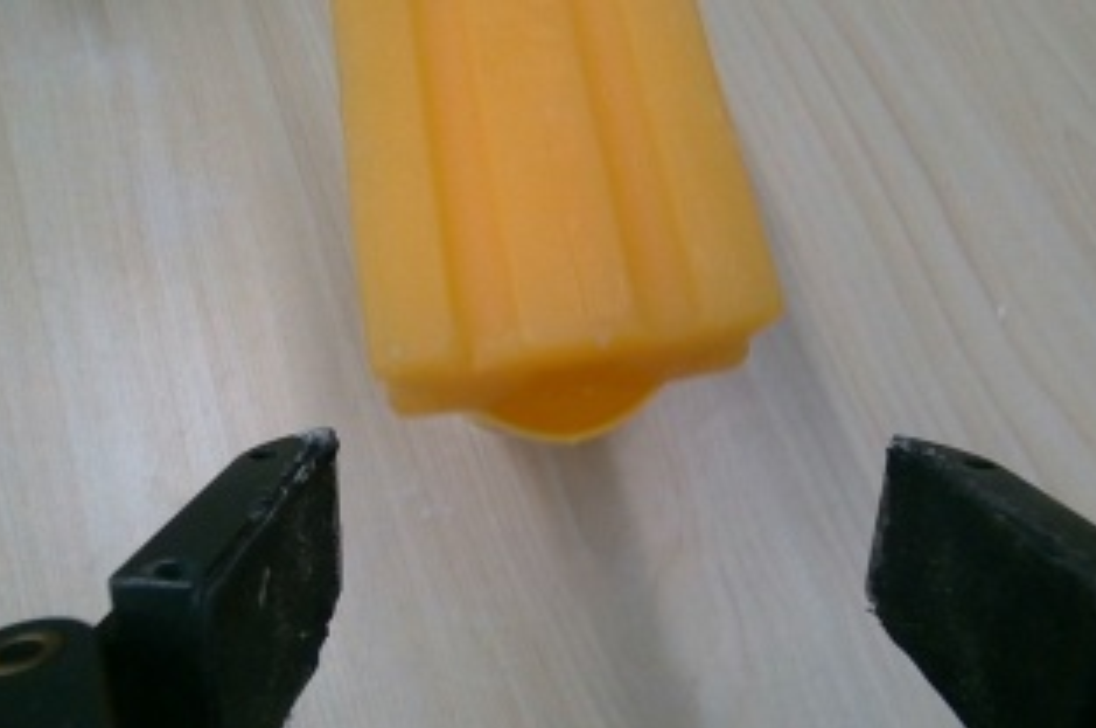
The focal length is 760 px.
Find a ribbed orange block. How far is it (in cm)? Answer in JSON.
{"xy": [565, 271], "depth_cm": 13.0}
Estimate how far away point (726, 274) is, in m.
0.13
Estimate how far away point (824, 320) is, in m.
0.22
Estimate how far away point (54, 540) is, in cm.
20.2
